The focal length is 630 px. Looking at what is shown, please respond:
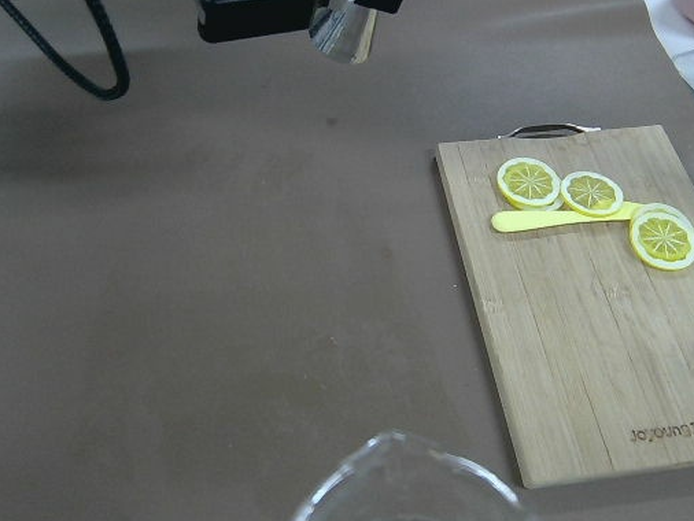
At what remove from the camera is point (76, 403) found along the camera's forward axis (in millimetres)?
499

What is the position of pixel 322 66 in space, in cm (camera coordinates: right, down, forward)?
(-2.7, -22.0, 71.1)

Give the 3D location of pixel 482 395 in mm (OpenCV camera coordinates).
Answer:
(108, 108, 511)

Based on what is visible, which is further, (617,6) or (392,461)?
(617,6)

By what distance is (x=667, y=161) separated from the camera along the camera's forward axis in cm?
62.5

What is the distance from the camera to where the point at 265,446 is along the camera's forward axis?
486 millimetres

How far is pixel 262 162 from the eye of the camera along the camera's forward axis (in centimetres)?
63.4

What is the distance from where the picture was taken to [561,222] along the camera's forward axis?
57.4 centimetres

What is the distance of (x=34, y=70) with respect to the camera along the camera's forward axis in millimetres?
694

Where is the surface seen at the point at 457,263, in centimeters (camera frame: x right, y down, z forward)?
(10.0, 0.3, 57.5)

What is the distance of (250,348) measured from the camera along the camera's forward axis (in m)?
0.527

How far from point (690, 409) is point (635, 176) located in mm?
231

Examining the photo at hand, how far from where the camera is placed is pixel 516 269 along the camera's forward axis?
555 mm

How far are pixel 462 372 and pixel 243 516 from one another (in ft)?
0.660

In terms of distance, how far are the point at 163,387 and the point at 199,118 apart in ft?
0.967

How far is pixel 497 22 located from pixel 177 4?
1.277 feet

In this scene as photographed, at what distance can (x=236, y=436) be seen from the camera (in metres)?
0.489

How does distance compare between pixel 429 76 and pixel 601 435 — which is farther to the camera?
pixel 429 76

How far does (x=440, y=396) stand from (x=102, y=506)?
0.263 meters

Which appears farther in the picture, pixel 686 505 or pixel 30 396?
pixel 30 396

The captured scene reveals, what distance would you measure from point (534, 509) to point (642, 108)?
450 millimetres

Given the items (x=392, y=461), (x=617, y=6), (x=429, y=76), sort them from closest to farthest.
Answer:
1. (x=392, y=461)
2. (x=429, y=76)
3. (x=617, y=6)

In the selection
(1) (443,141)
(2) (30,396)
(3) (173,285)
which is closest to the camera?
(2) (30,396)
